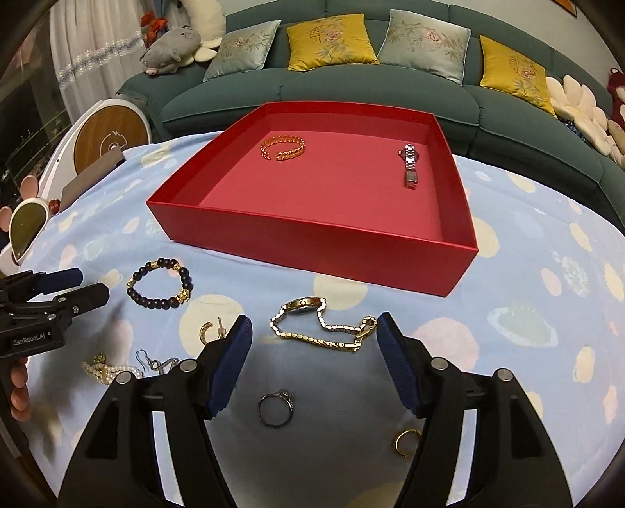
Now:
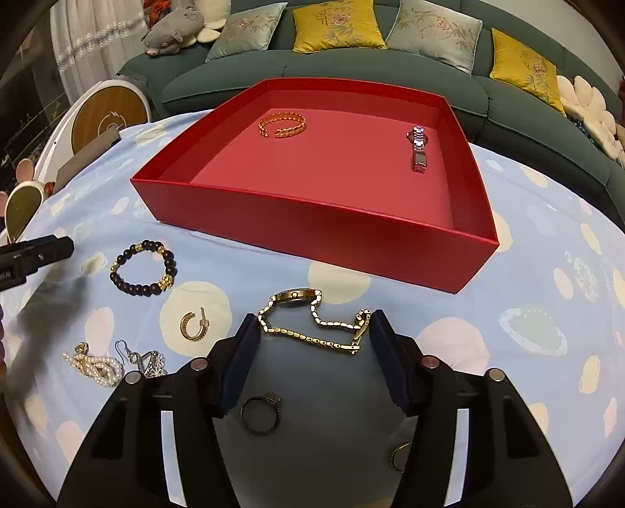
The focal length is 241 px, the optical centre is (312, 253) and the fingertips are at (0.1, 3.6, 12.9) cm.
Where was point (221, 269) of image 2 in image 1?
[234, 283]
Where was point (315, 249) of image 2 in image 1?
[318, 263]
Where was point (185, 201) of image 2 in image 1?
[196, 222]
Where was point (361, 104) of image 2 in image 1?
[355, 125]
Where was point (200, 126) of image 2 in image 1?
[206, 151]
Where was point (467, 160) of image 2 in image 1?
[453, 176]
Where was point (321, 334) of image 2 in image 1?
[327, 336]
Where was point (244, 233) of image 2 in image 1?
[252, 250]
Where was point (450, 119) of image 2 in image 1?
[438, 135]
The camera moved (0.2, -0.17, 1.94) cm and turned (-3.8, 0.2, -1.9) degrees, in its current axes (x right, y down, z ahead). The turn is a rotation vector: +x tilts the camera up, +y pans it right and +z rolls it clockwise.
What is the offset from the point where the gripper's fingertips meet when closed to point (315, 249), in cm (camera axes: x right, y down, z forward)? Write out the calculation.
Match in image 1: (318, 263)
Lens distortion: small
Without the rotation = (318, 263) rotated by (3.8, -0.2, 1.9) degrees = (317, 247)
Parallax in x = 317 − 315 = 2 px, too small to triangulate
Estimated depth ≈ 13.5 cm
Right of the camera = (x − centre x) × depth / focal length = (315 − 312) × 13.5 / 241 = 0.2 cm
Down from the camera = (y − centre y) × depth / focal length = (249 − 253) × 13.5 / 241 = -0.2 cm
Offset = (right, down, depth) − fingertips = (0.2, -0.2, 13.5) − (0.1, 3.6, 12.9) = (0.1, -3.8, 0.6) cm
If I closed now, would that point be between the fingertips? no
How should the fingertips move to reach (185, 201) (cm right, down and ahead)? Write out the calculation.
Match in image 1: (196, 222)
Lens distortion: too large to triangulate
Estimated depth ≈ 13.7 cm
Right of the camera ≈ -8.2 cm
Down from the camera ≈ -3.3 cm
Offset = (right, down, depth) − fingertips = (-8.2, -3.3, 13.7) − (0.1, 3.6, 12.9) = (-8.3, -6.9, 0.8) cm
If I closed now, would that point be between the fingertips? no
